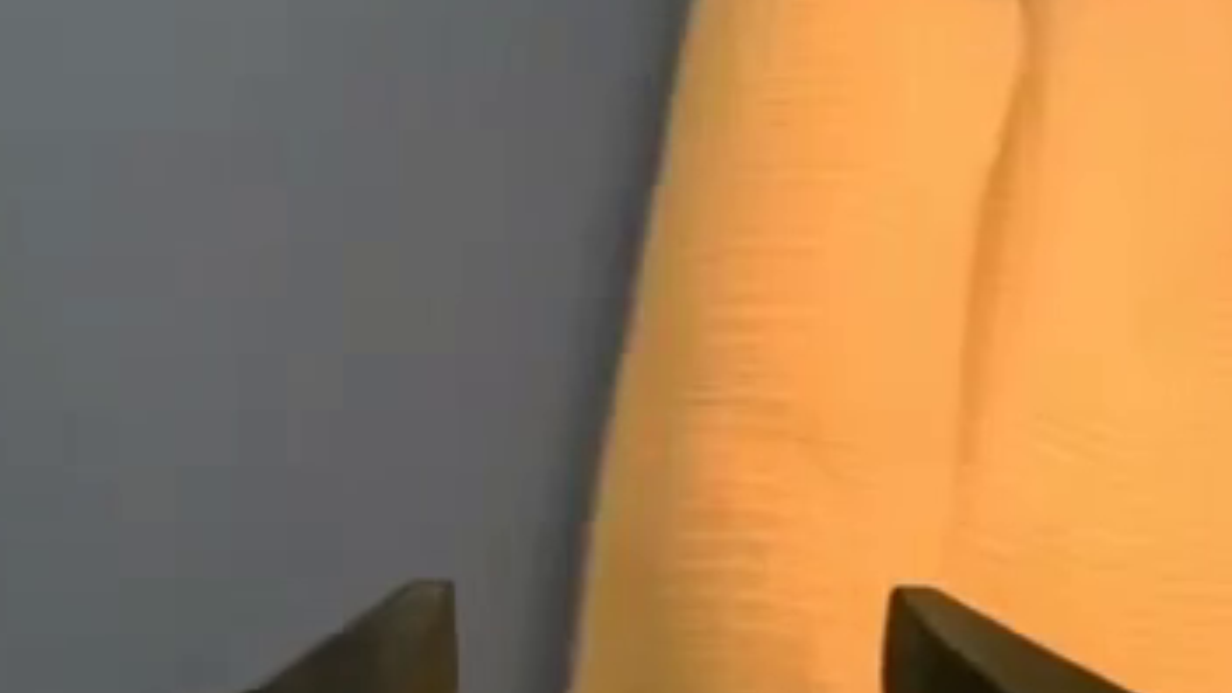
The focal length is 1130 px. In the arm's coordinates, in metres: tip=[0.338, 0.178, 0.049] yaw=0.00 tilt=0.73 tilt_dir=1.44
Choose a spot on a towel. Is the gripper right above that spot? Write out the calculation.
Towel: pixel (1128, 320)
Spot straight below the gripper: (623, 676)
Offset right in the image ≈ 0.093 m
Offset up in the image ≈ 0.066 m
Image right, in the arm's axes = (cos(yaw), sin(yaw)) = (cos(0.00), sin(0.00)) = (1.000, 0.000)
Image up, in the arm's axes = (-sin(yaw), cos(yaw)) = (0.000, 1.000)
Move = offset right × image right + offset up × image up = 0.093 × (1.000, 0.000) + 0.066 × (0.000, 1.000) = (0.093, 0.066) m
Target = tip + move = (0.338, 0.178) + (0.093, 0.066) = (0.431, 0.244) m
Distance to move = √(0.093² + 0.066²) = 0.114 m
Lined up (within 0.02 m)? 0.114 ≥ 0.02, so no
